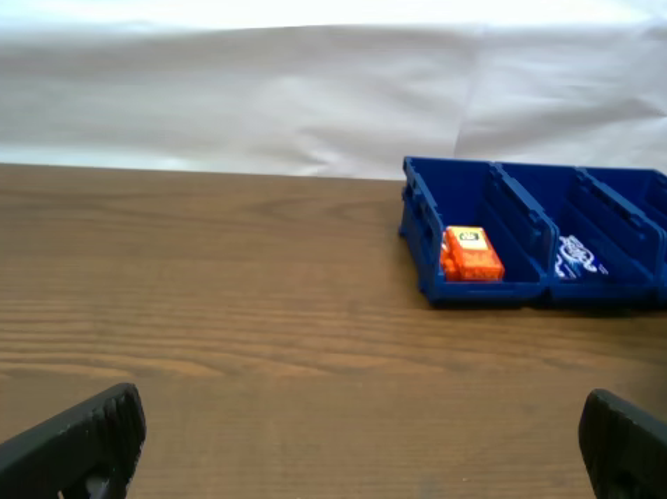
Q1. In a left-to-right mirrored copy of this picture, which half holds the orange candy at (471, 253): right or left?
A1. Left.

Q2. If you stood in front of the camera looking at it, would the orange candy at (471, 253) be on your left?
A2. Yes.

